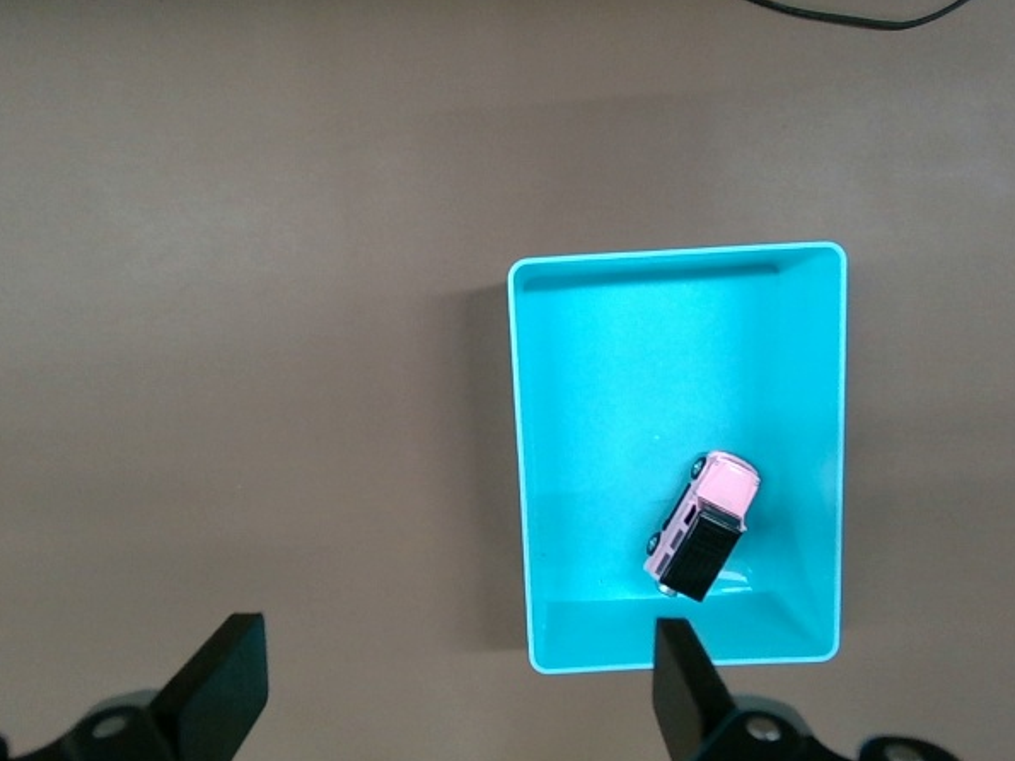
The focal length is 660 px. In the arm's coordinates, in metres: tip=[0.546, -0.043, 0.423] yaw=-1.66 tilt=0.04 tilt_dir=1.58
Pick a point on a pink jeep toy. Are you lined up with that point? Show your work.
Pink jeep toy: at (690, 550)
Spot straight below the gripper: (511, 402)
Gap right in the picture ≈ 0.146 m
Gap up in the picture ≈ -0.114 m
Picture right, in the arm's axes = (cos(yaw), sin(yaw)) = (cos(-1.66), sin(-1.66)) = (-0.089, -0.996)
Picture up, in the arm's axes = (-sin(yaw), cos(yaw)) = (0.996, -0.089)
Move = gap right × picture right + gap up × picture up = 0.146 × (-0.089, -0.996) + (-0.114) × (0.996, -0.089) = (-0.127, -0.135) m
New position = tip + move = (0.546, -0.043) + (-0.127, -0.135) = (0.419, -0.178) m
Length of the move = √((-0.127)² + (-0.135)²) = 0.185 m
Lined up (within 0.02 m)? 0.185 ≥ 0.02, so no
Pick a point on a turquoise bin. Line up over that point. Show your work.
Turquoise bin: at (655, 359)
Spot straight below the gripper: (511, 402)
Gap right in the picture ≈ 0.125 m
Gap up in the picture ≈ 0.037 m
Picture right, in the arm's axes = (cos(yaw), sin(yaw)) = (cos(-1.66), sin(-1.66)) = (-0.089, -0.996)
Picture up, in the arm's axes = (-sin(yaw), cos(yaw)) = (0.996, -0.089)
Move = gap right × picture right + gap up × picture up = 0.125 × (-0.089, -0.996) + 0.037 × (0.996, -0.089) = (0.026, -0.128) m
New position = tip + move = (0.546, -0.043) + (0.026, -0.128) = (0.572, -0.171) m
Length of the move = √(0.026² + (-0.128)²) = 0.131 m
Lined up before the move (within 0.02 m)? 0.131 ≥ 0.02, so no
